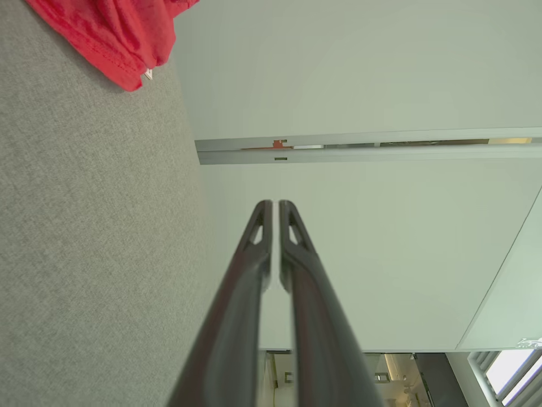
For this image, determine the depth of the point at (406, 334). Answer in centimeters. ~118.6cm
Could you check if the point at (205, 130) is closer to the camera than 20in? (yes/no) no
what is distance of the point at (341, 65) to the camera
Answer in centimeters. ~61.3cm
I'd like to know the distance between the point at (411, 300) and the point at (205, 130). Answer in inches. ~37.9in
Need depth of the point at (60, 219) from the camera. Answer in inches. ~6.5in
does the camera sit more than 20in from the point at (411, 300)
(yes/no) yes
